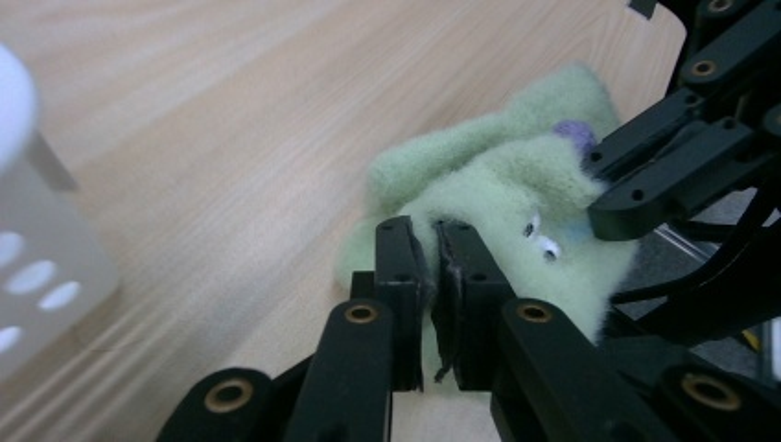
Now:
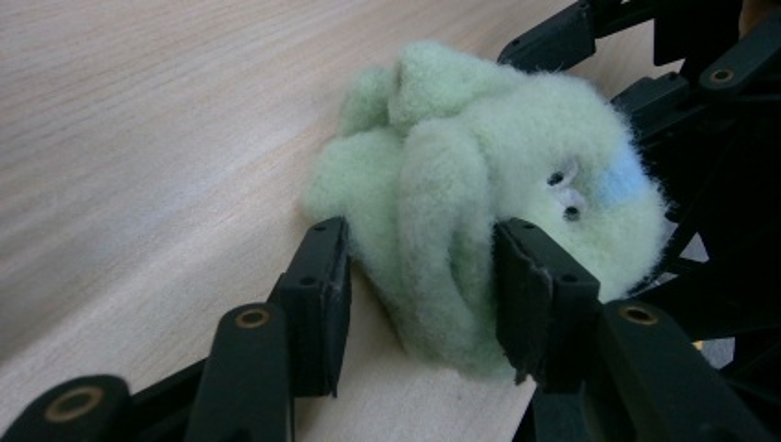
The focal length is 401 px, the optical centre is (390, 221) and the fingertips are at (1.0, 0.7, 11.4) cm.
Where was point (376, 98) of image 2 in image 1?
[376, 192]
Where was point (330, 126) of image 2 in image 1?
[356, 209]
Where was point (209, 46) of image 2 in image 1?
[254, 170]
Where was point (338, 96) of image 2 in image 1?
[356, 184]
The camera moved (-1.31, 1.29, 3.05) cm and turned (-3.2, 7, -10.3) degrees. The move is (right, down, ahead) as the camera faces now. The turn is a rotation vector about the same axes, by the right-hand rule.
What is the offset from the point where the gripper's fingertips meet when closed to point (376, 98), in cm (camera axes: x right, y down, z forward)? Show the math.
Same point in image 1: (376, 192)
Lens distortion: small
With the camera's turn undone = (376, 192) rotated by (3.2, -7, 10.3) degrees = (334, 162)
Parallax in y = 162 - 98 = 64 px
Pixels from centre = 162 - 221 = -59 px
Depth = (focal length · move down - pixels from centre · move ahead) / parallax = (401 · 1.29 - (-59) · 3.05) / 64 = (517.29 - (-179.95)) / 64 = 697.24 / 64 = 10.9 cm
Right of the camera = (x - centre x) · depth / focal length = (376 - 390) · 10.9 / 401 = -0.4 cm
Down from the camera = (y - centre y) · depth / focal length = (98 - 221) · 10.9 / 401 = -3.3 cm
From the fingertips = (right, down, depth) - fingertips = (-0.4, -3.3, 10.9) - (1.0, 0.7, 11.4) = (-1.4, -4.0, -0.5) cm
If I closed now, would that point be between the fingertips? no
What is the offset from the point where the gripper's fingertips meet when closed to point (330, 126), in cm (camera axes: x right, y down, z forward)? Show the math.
Same point in image 1: (356, 209)
Lens distortion: small
With the camera's turn undone = (356, 209) rotated by (3.2, -7, 10.3) degrees = (311, 176)
Parallax in y = 176 - 126 = 50 px
Pixels from centre = 176 - 221 = -45 px
Depth = (focal length · move down - pixels from centre · move ahead) / parallax = (401 · 1.29 - (-45) · 3.05) / 50 = (517.29 - (-137.25)) / 50 = 654.54 / 50 = 13.1 cm
Right of the camera = (x - centre x) · depth / focal length = (330 - 390) · 13.1 / 401 = -2.0 cm
Down from the camera = (y - centre y) · depth / focal length = (126 - 221) · 13.1 / 401 = -3.1 cm
From the fingertips = (right, down, depth) - fingertips = (-2.0, -3.1, 13.1) - (1.0, 0.7, 11.4) = (-3.0, -3.8, 1.7) cm
If I closed now, would that point be between the fingertips? no
